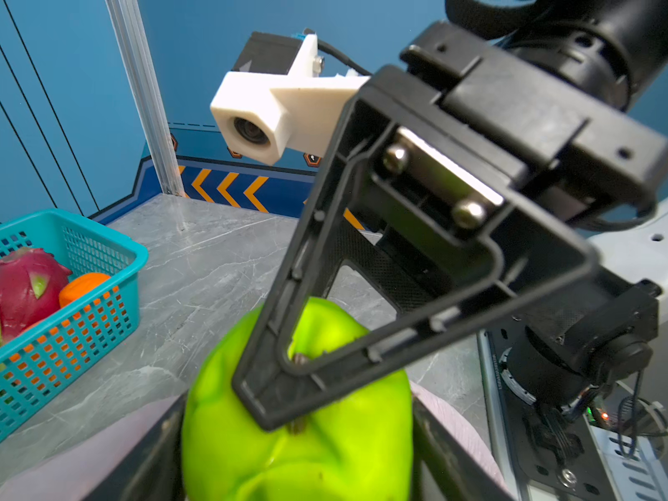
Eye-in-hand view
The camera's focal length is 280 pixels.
The spot at 457,479 lies at roughly 6.8 centimeters from the camera.
Measured point to point, the spot at 26,234 and the spot at 457,479 are 57.6 centimeters apart.
Depth-wise, of the spot at 496,102 and the spot at 627,426, the nearer is the spot at 496,102.
